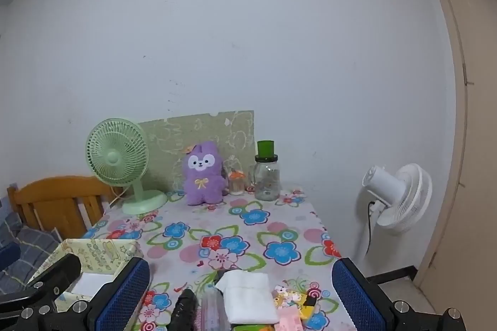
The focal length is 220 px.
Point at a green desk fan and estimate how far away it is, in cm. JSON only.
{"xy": [117, 145], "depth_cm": 53.3}
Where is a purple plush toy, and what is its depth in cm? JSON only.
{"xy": [203, 185], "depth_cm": 67.5}
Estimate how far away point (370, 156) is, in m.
0.770
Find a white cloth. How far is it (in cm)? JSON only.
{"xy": [249, 302], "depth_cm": 28.5}
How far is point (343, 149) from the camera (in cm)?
76.2
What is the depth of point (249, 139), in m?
0.752
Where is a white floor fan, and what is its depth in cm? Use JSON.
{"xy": [403, 194], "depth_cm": 61.3}
